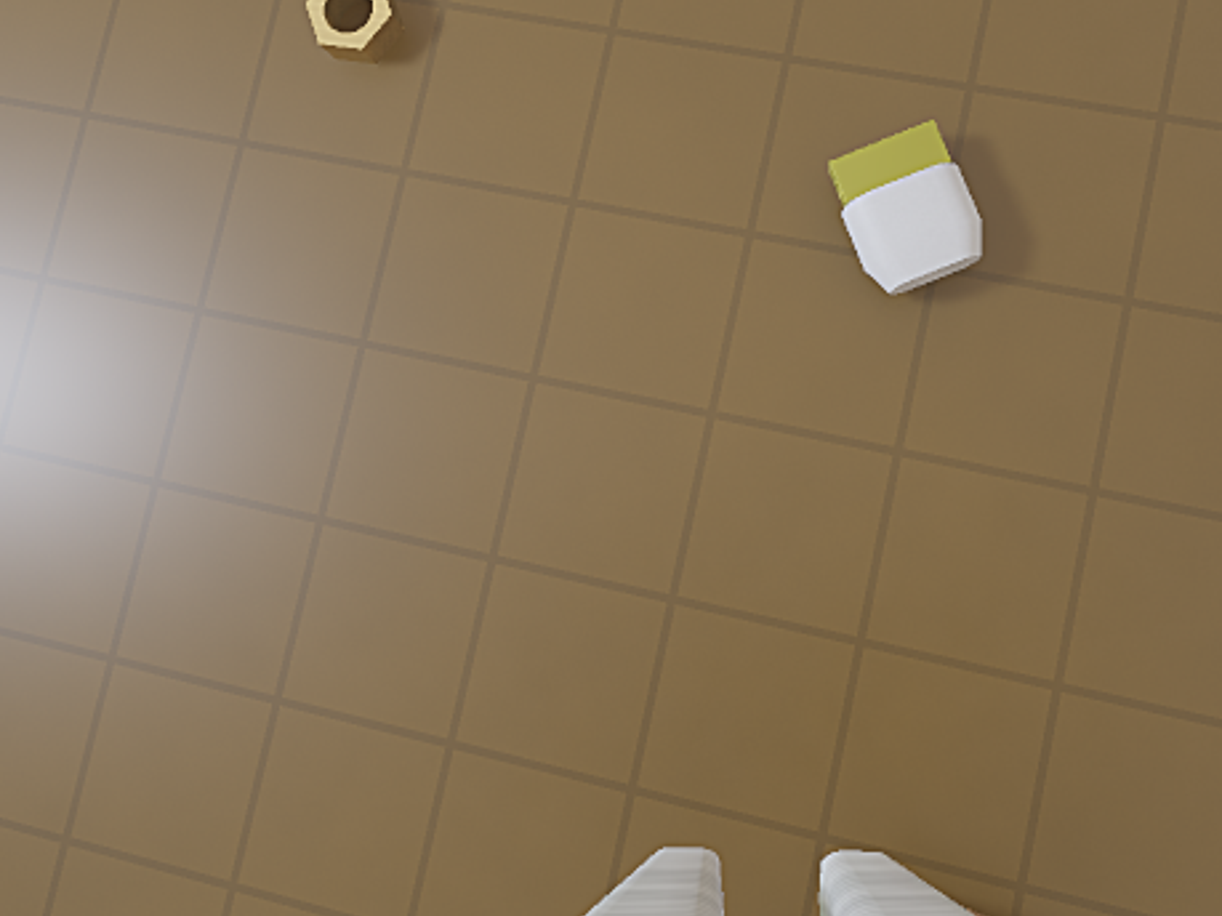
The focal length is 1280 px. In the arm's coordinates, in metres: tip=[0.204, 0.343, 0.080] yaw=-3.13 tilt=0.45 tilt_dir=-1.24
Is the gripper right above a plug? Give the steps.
Plug: at (909, 209)
Where the gripper would land: (812, 694)
Offset right in the image ≈ 0.017 m
Offset up in the image ≈ 0.089 m
Image right, in the arm's axes = (cos(yaw), sin(yaw)) = (cos(-3.13), sin(-3.13)) = (-1.000, -0.012)
Image up, in the arm's axes = (-sin(yaw), cos(yaw)) = (0.012, -1.000)
Move = offset right × image right + offset up × image up = 0.017 × (-1.000, -0.012) + 0.089 × (0.012, -1.000) = (-0.016, -0.089) m
New position = tip + move = (0.204, 0.343) + (-0.016, -0.089) = (0.188, 0.254) m
Distance to move = √((-0.016)² + (-0.089)²) = 0.090 m
Lined up (within 0.02 m)? 0.090 ≥ 0.02, so no
